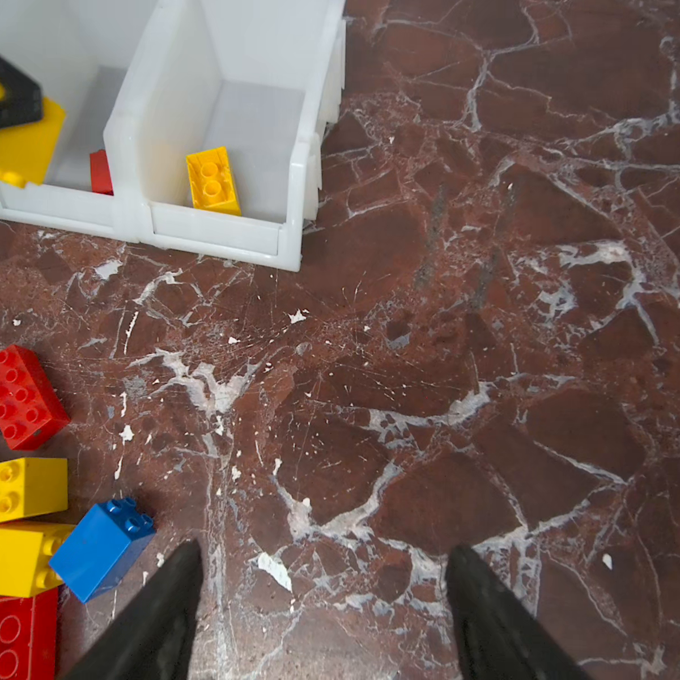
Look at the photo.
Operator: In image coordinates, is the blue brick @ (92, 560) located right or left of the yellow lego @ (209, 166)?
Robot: Left
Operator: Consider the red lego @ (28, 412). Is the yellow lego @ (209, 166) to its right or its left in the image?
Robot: Right
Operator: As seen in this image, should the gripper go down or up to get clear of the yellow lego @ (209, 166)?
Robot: Down
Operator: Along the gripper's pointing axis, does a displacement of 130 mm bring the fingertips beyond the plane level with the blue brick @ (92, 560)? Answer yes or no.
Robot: Yes
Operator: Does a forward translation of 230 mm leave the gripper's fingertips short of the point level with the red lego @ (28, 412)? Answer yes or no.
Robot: No
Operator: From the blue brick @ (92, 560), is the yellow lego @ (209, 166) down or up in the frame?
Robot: Up
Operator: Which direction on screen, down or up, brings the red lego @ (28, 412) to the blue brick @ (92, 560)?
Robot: Down
